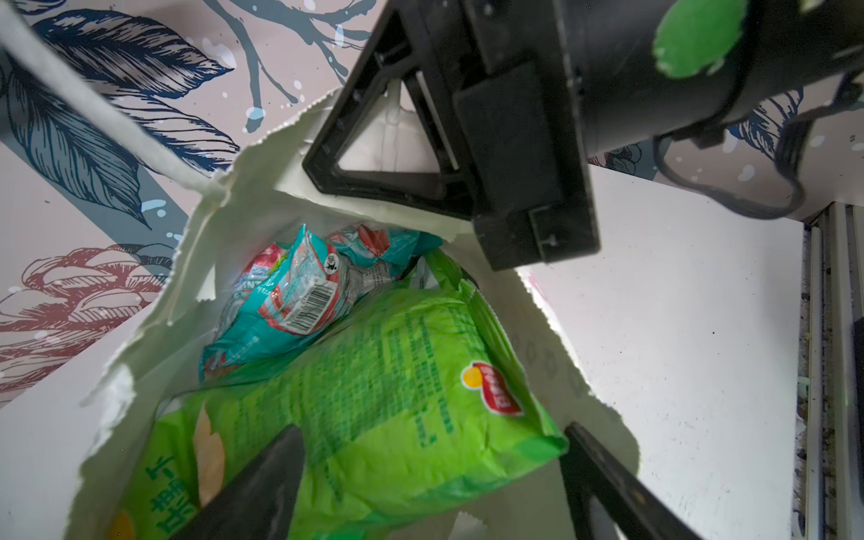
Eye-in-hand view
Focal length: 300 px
Looking down the gripper's axis, the fingertips are behind the green packet at 409,402 by 0.7 centimetres.
In the wrist camera view, aligning the jaws with the green packet at 409,402 takes a move of 0.7 centimetres left and 0.6 centimetres up.
